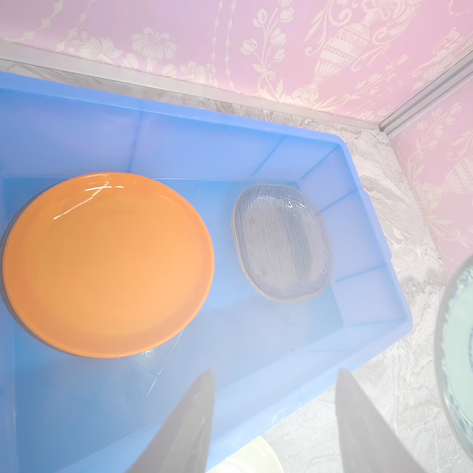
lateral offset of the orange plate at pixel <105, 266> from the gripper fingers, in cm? 13.8 centimetres left
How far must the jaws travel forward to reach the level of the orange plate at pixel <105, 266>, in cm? 12.5 centimetres
